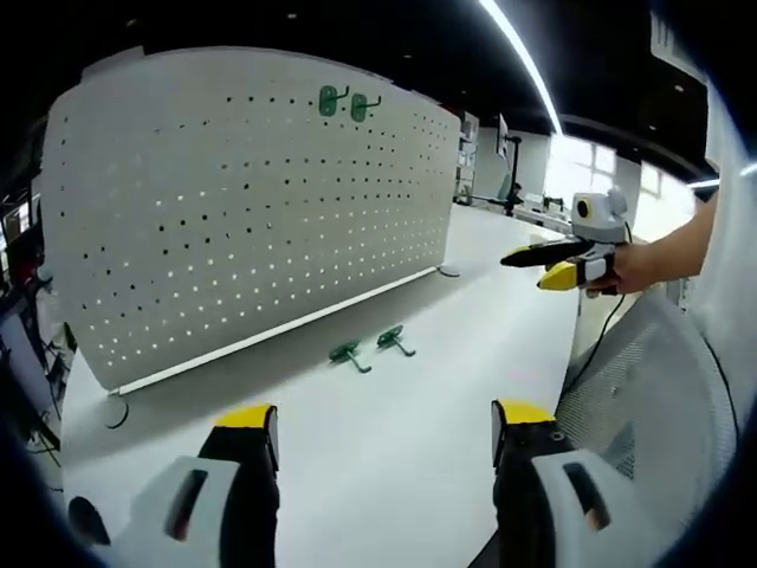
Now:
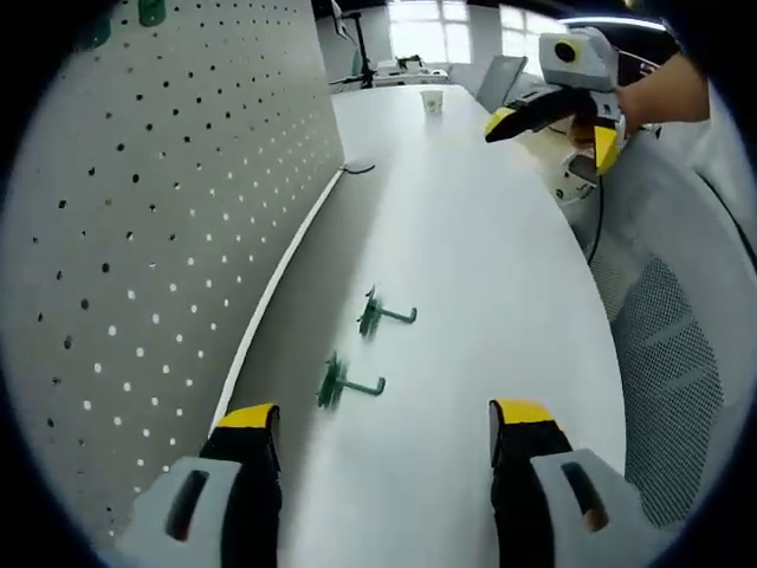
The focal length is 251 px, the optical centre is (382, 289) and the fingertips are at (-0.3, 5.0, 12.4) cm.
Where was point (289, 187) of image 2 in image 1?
[383, 260]
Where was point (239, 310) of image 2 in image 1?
[301, 306]
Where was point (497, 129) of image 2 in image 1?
[511, 257]
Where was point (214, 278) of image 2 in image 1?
[295, 279]
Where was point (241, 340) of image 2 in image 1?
[293, 320]
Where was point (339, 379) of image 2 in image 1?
[350, 355]
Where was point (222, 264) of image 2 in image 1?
[305, 276]
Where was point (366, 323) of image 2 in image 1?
[384, 342]
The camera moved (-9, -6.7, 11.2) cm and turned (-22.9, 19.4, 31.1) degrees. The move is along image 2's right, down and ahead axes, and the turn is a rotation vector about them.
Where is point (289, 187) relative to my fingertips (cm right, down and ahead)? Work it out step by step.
In image 1: (383, 260)
Lens distortion: too large to triangulate
Depth by eye ≈ 26.2 cm
Right of the camera ≈ -10.9 cm
Down from the camera ≈ -12.0 cm
From the fingertips = (right, down, depth) − fingertips = (-10.9, -12.0, 26.2) − (-0.3, 5.0, 12.4) = (-10.6, -17.0, 13.8) cm
Is that point where the fingertips would close? no
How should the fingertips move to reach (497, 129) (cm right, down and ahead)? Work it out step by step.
In image 1: (511, 257)
Lens distortion: too large to triangulate
Depth by eye ≈ 14.2 cm
Right of the camera ≈ 8.5 cm
Down from the camera ≈ -11.8 cm
From the fingertips = (right, down, depth) − fingertips = (8.5, -11.8, 14.2) − (-0.3, 5.0, 12.4) = (8.8, -16.8, 1.8) cm
Is that point where the fingertips would close? no
